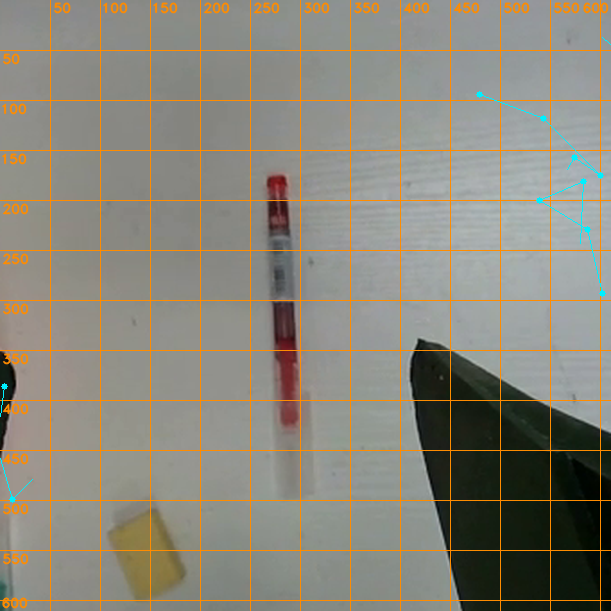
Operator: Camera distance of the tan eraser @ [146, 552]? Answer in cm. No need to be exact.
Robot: ~31 cm
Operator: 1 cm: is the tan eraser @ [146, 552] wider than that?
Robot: yes
